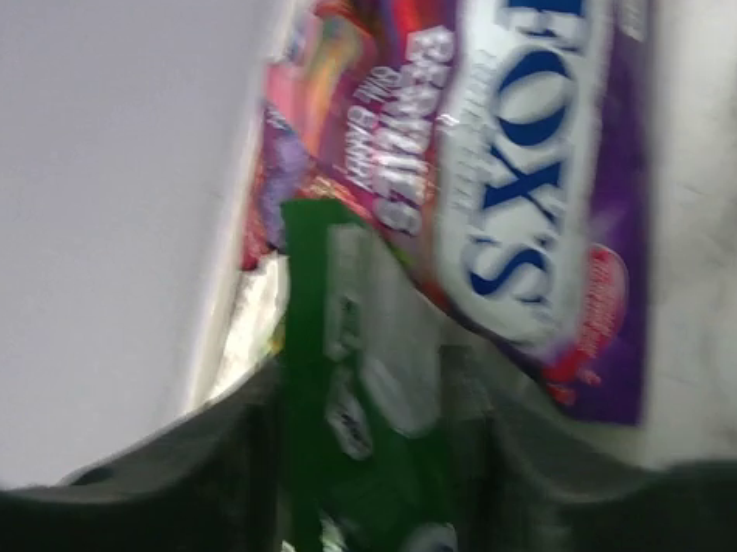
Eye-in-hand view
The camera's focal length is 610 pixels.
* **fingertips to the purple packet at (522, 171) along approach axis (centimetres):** 2.4
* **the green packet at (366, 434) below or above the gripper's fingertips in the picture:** below
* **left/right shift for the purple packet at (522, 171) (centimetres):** right by 3.4
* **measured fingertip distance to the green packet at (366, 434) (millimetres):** 40
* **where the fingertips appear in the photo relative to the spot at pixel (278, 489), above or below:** above
